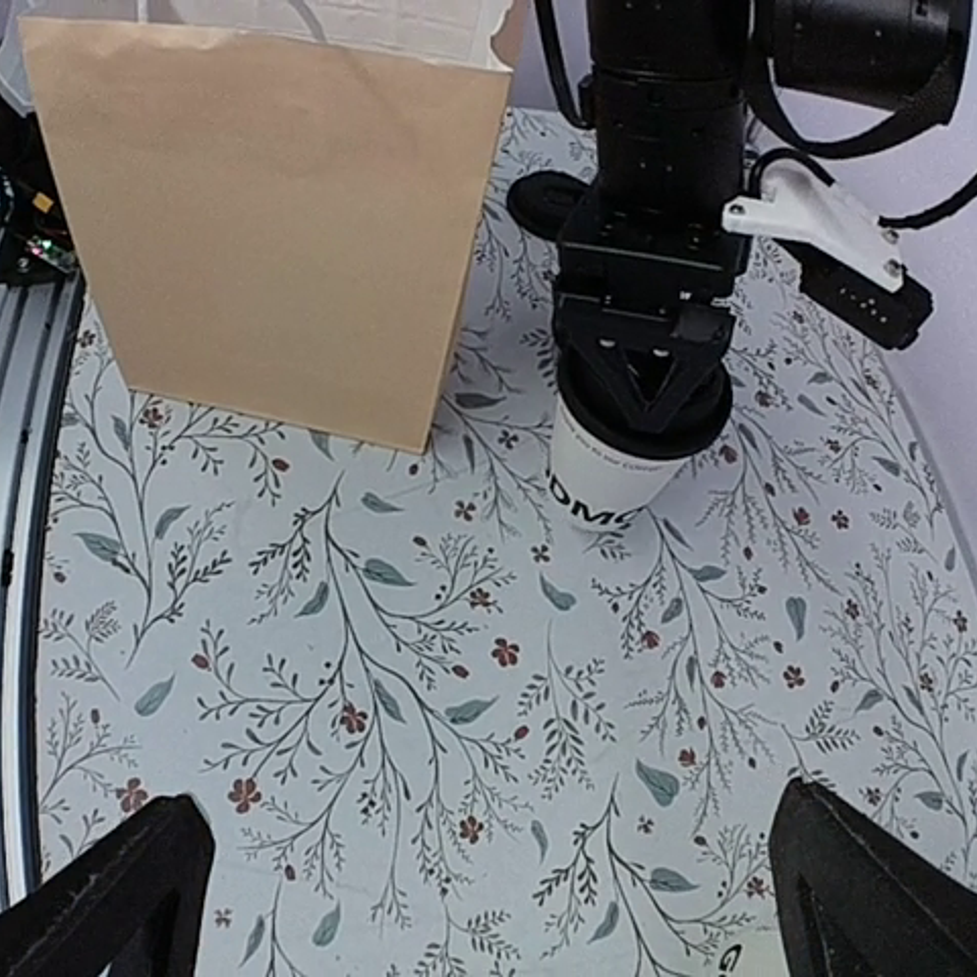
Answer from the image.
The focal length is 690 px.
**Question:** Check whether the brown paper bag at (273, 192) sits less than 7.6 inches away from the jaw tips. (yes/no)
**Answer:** no

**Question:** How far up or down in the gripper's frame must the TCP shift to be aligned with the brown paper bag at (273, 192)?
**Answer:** 3.3 inches up

